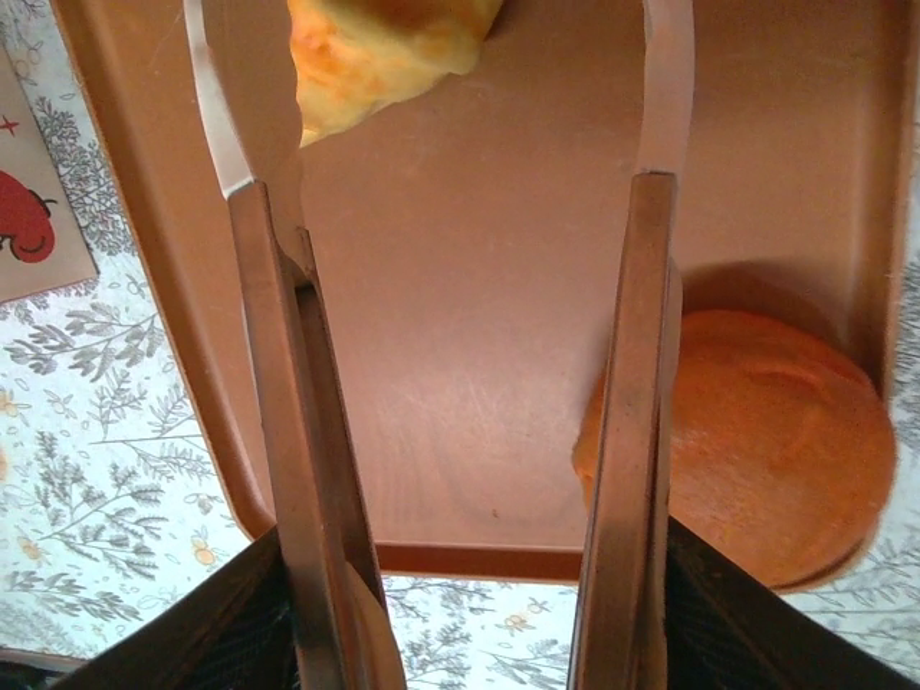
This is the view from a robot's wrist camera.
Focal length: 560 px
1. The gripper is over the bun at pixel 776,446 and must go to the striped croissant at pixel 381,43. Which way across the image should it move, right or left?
Left.
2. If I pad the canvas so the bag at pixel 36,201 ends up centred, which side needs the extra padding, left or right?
Left.
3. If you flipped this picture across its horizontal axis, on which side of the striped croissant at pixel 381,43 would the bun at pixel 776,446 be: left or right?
Right.
